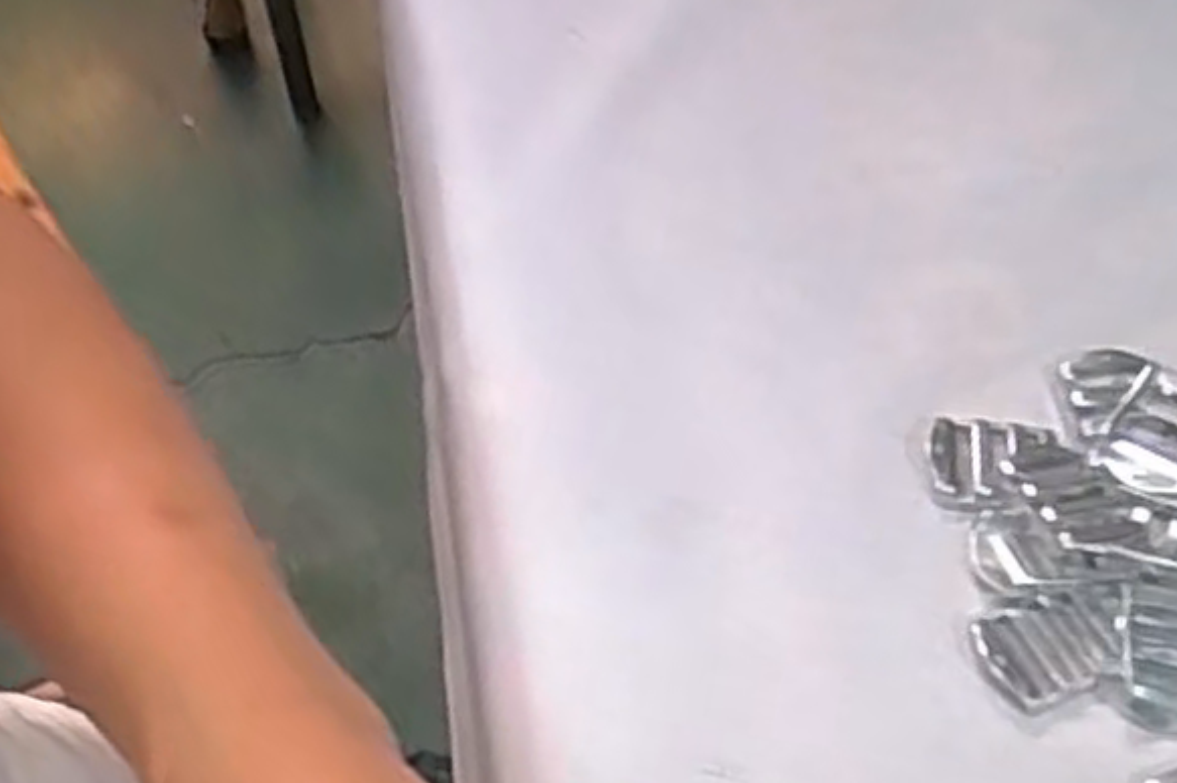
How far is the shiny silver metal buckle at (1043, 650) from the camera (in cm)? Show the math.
Opposite edges: (971, 657), (1119, 657)
Real size ≈ 4.0 cm
Apparent size = 1119 − 971 = 148 px
Focal length ≈ 1400 px
Distance from the camera = focal length × real size / apparent size = 1400 × 4.0 / 148 = 37.8 cm
